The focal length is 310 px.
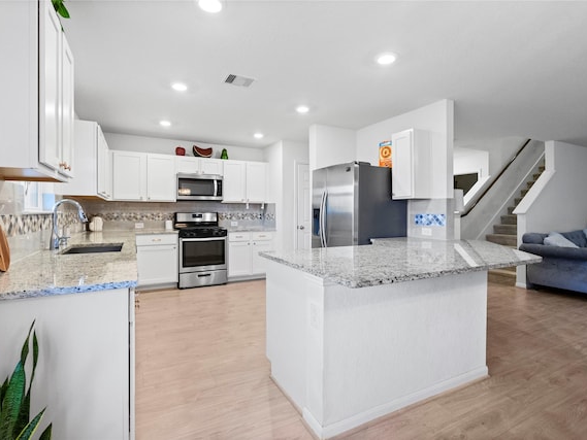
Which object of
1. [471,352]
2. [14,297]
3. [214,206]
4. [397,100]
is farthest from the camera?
[214,206]

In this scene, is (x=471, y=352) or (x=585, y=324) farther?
(x=585, y=324)

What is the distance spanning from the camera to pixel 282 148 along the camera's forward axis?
16.6 ft

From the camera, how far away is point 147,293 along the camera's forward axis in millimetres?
4300

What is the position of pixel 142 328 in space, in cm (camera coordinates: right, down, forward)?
(-148, 106, 300)

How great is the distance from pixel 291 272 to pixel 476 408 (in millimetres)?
1347

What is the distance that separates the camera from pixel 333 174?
3.58m

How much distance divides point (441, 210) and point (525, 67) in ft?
4.58

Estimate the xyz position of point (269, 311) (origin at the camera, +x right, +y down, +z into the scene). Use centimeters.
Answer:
(-17, 64, 215)

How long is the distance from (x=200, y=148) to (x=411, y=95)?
329 cm

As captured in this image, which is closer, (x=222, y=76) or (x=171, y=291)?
(x=222, y=76)

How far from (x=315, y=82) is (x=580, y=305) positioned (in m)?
4.27

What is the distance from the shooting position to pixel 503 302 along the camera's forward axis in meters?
4.07

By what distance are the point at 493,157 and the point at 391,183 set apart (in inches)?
172

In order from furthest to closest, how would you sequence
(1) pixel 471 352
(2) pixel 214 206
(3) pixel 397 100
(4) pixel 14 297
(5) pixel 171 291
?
(2) pixel 214 206 → (5) pixel 171 291 → (3) pixel 397 100 → (1) pixel 471 352 → (4) pixel 14 297

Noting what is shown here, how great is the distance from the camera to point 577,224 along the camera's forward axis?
5600 millimetres

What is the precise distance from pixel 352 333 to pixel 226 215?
4150 mm

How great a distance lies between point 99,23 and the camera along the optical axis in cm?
190

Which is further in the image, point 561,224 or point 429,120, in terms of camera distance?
point 561,224

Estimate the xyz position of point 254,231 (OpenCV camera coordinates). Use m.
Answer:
(-0.65, 0.19, 5.07)

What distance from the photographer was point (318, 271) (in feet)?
4.62

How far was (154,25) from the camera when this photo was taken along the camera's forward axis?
193 centimetres

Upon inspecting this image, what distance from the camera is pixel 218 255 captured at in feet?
15.6
